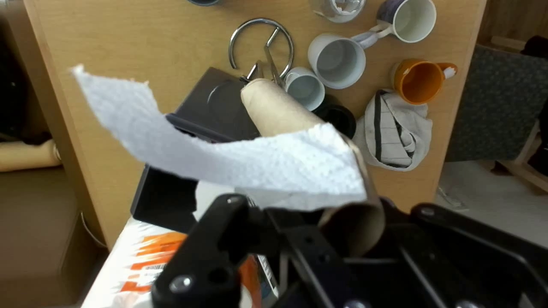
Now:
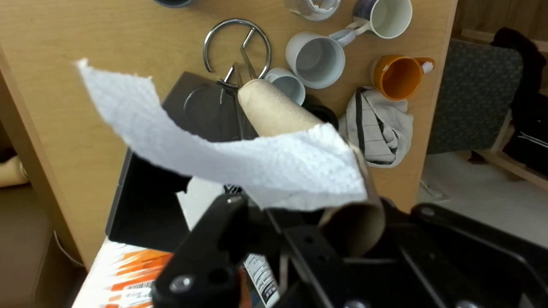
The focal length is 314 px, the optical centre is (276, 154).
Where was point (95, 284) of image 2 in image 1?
[116, 263]
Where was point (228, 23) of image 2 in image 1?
[254, 22]
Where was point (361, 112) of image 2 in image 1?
[379, 115]
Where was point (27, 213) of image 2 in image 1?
[57, 193]
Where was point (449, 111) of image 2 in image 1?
[473, 118]
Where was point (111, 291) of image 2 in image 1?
[131, 269]
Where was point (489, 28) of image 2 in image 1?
[520, 36]
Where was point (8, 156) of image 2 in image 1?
[44, 139]
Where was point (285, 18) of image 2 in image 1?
[309, 19]
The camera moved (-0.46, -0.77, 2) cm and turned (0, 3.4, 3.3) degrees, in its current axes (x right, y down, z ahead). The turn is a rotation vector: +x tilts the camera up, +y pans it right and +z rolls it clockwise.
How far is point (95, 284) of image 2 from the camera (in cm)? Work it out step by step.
In image 1: (116, 263)
Lens distortion: small
Without the rotation = (116, 263) rotated by (0, -3.4, -3.3) degrees = (99, 276)
Disparity in y = 276 − 284 = -8 px, too small to triangulate
Depth ≈ 59.4 cm
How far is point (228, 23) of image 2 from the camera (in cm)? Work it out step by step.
In image 1: (254, 22)
Lens distortion: small
Without the rotation = (254, 22) rotated by (0, -3.4, -3.3) degrees = (228, 23)
Disparity in x = 228 − 228 = 0 px, too small to triangulate
Depth ≈ 60.3 cm
